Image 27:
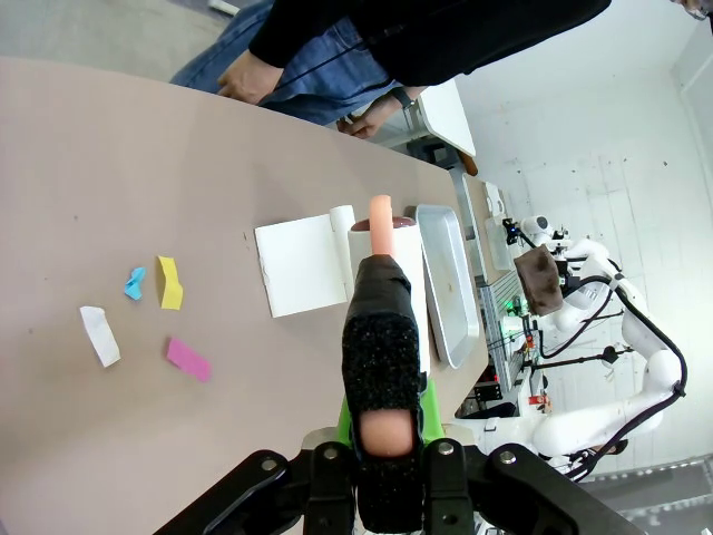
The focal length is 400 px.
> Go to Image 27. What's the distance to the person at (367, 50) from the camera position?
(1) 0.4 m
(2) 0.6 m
2
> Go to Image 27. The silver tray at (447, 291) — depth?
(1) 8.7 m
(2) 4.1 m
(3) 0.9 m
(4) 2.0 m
3
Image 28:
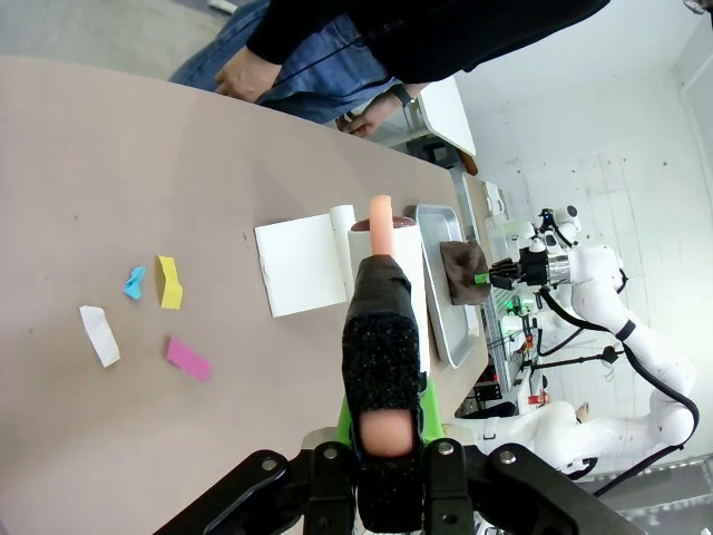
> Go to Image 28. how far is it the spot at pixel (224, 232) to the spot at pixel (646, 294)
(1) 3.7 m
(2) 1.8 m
1
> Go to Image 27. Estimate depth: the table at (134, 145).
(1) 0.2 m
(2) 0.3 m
2
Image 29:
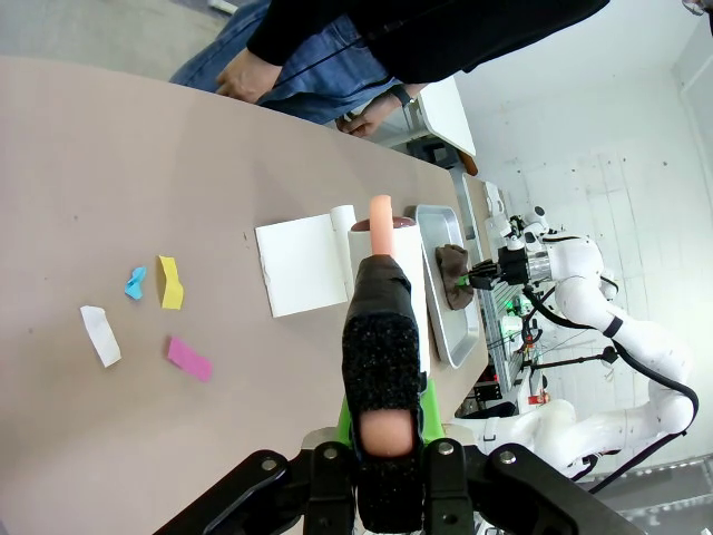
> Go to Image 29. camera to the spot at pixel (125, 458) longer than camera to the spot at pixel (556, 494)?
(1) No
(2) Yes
2
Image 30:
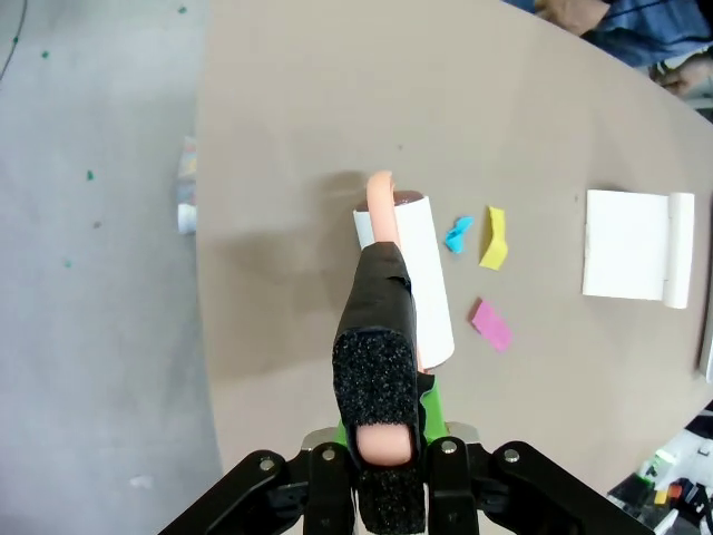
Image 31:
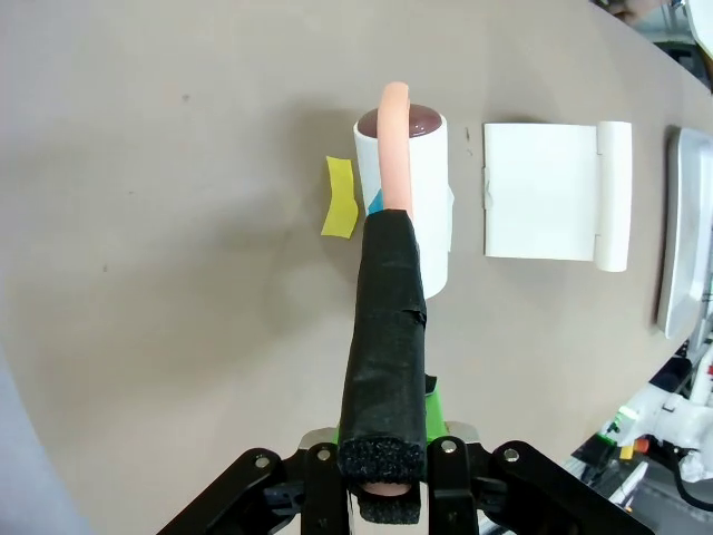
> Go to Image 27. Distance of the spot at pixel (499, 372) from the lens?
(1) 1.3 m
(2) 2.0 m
2
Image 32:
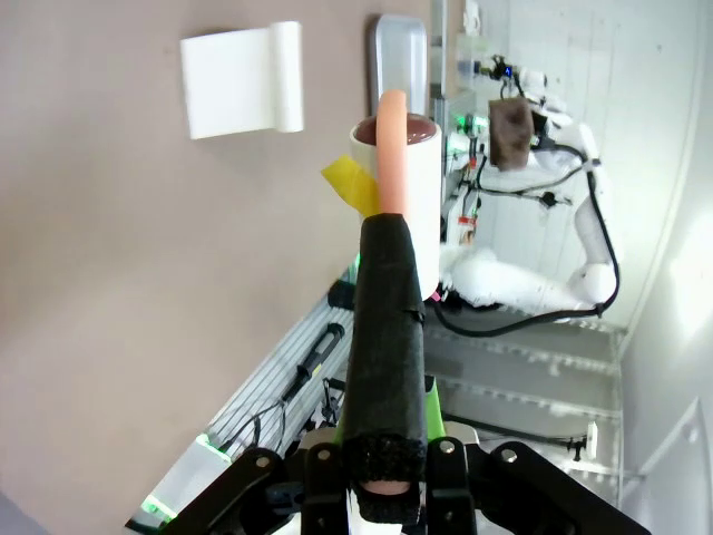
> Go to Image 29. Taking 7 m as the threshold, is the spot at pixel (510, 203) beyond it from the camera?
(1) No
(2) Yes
1
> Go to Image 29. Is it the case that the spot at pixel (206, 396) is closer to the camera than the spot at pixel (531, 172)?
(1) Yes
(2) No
1
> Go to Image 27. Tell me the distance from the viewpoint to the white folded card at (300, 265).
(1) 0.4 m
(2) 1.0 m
1
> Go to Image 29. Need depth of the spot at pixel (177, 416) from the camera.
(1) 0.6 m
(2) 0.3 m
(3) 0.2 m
2
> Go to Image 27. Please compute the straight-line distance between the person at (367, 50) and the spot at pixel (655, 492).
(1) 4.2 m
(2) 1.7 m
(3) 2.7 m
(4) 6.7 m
1
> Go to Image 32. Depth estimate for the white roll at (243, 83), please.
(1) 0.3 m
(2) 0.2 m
1
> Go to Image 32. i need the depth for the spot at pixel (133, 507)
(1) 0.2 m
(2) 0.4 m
2
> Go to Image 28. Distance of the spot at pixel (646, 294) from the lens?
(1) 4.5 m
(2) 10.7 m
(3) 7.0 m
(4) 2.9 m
4
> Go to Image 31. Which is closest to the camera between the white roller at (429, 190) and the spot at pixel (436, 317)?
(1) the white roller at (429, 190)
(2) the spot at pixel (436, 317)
1
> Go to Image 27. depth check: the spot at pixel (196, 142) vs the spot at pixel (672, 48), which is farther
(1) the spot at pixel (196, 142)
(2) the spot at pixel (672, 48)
2
